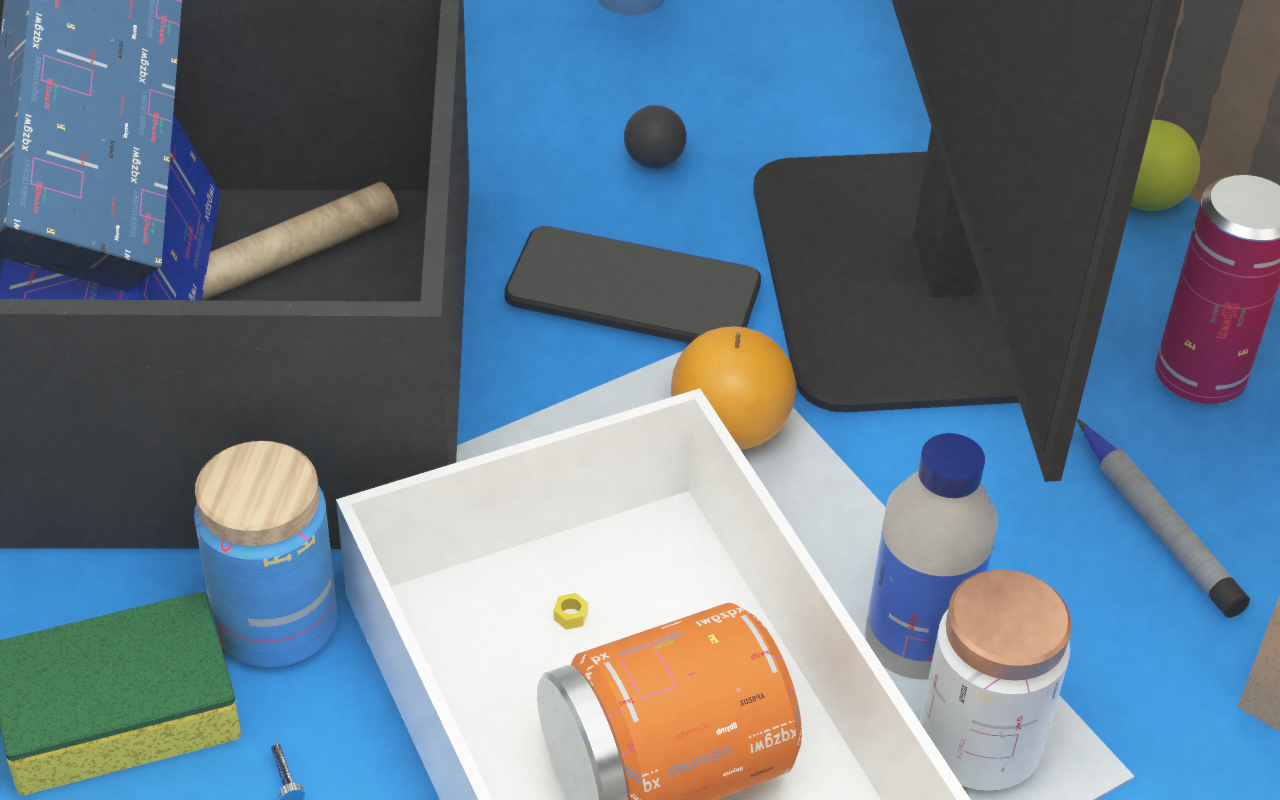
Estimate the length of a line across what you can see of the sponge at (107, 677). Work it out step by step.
True size: about 7.7 cm
Endpoints: (92, 618), (130, 766)
Size in pixels = sqrt((130 - 92)^2 + (766 - 618)^2) = 153 px
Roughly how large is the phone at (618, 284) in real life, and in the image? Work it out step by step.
True size: about 14.4 cm
Endpoints: (516, 264), (751, 311)
Size in pixels = sqrt((751 - 516)^2 + (311 - 264)^2) = 240 px
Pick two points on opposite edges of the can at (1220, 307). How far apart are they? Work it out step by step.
True size: about 13.8 cm
Endpoints: (1194, 403), (1258, 177)
Size in pixels = sqrt((1258 - 1194)^2 + (403 - 177)^2) = 235 px
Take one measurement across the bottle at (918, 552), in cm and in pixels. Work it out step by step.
True size: about 5.3 cm
Endpoints: (879, 544), (987, 567)
Size in pixels = sqrt((987 - 879)^2 + (567 - 544)^2) = 110 px
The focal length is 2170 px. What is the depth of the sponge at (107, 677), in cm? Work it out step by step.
Depth = focal length * true size / size in pixels = 2170 * 7.7 / 153 = 109.2 cm
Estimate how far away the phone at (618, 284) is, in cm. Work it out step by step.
Depth = focal length * true size / size in pixels = 2170 * 14.4 / 240 = 130.2 cm
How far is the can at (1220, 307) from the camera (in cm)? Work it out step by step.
Depth = focal length * true size / size in pixels = 2170 * 13.8 / 235 = 127.4 cm
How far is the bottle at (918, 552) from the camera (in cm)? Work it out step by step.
Depth = focal length * true size / size in pixels = 2170 * 5.3 / 110 = 104.6 cm
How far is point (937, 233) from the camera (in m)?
1.27
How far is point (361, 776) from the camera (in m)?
1.05
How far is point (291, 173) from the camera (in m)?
1.34
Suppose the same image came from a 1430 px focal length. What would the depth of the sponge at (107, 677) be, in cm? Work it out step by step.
Depth = focal length * true size / size in pixels = 1430 * 7.7 / 153 = 72.0 cm
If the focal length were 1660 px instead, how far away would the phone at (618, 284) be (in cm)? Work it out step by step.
Depth = focal length * true size / size in pixels = 1660 * 14.4 / 240 = 99.6 cm
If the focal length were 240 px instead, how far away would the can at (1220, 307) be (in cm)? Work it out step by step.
Depth = focal length * true size / size in pixels = 240 * 13.8 / 235 = 14.1 cm
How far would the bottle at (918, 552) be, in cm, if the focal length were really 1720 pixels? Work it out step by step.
Depth = focal length * true size / size in pixels = 1720 * 5.3 / 110 = 82.9 cm
